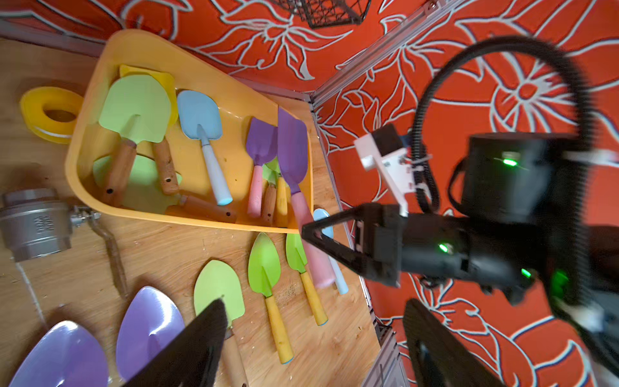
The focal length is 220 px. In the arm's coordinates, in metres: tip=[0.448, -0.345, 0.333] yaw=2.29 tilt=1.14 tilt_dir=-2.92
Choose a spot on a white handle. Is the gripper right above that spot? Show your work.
White handle: pixel (216, 175)
Spot straight below the gripper: (149, 305)
Offset right in the picture ~ 0.037 m
Offset up in the picture ~ 0.180 m
Picture right, in the arm's axes = (cos(yaw), sin(yaw)) = (cos(2.29), sin(2.29)) = (-0.659, 0.752)
Picture up, in the arm's axes = (-sin(yaw), cos(yaw)) = (-0.752, -0.659)
Move = offset right * picture right + offset up * picture up = 0.037 * (-0.659, 0.752) + 0.180 * (-0.752, -0.659) = (-0.160, -0.091) m
Target = tip + move = (0.448, -0.345) + (-0.160, -0.091) = (0.288, -0.436) m
Length of the move = sqrt((-0.160)**2 + (-0.091)**2) = 0.184 m
Lined up (within 0.02 m)? 0.184 >= 0.02, so no
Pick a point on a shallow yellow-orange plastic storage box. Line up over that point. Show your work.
Shallow yellow-orange plastic storage box: pixel (134, 47)
Spot straight below the gripper: (149, 305)
Offset right in the picture ~ -0.115 m
Offset up in the picture ~ 0.299 m
Picture right, in the arm's axes = (cos(yaw), sin(yaw)) = (cos(2.29), sin(2.29)) = (-0.659, 0.752)
Picture up, in the arm's axes = (-sin(yaw), cos(yaw)) = (-0.752, -0.659)
Move = offset right * picture right + offset up * picture up = -0.115 * (-0.659, 0.752) + 0.299 * (-0.752, -0.659) = (-0.149, -0.284) m
Target = tip + move = (0.448, -0.345) + (-0.149, -0.284) = (0.299, -0.629) m
Length of the move = sqrt((-0.149)**2 + (-0.284)**2) = 0.321 m
Already lined up (within 0.02 m)? 0.321 >= 0.02, so no
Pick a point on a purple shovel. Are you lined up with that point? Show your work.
Purple shovel: pixel (67, 362)
Spot straight below the gripper: (149, 305)
Offset right in the picture ~ -0.056 m
Offset up in the picture ~ -0.049 m
Picture right, in the arm's axes = (cos(yaw), sin(yaw)) = (cos(2.29), sin(2.29)) = (-0.659, 0.752)
Picture up, in the arm's axes = (-sin(yaw), cos(yaw)) = (-0.752, -0.659)
Move = offset right * picture right + offset up * picture up = -0.056 * (-0.659, 0.752) + (-0.049) * (-0.752, -0.659) = (0.074, -0.010) m
Target = tip + move = (0.448, -0.345) + (0.074, -0.010) = (0.522, -0.355) m
Length of the move = sqrt(0.074**2 + (-0.010)**2) = 0.075 m
Lined up (within 0.02 m)? 0.075 >= 0.02, so no
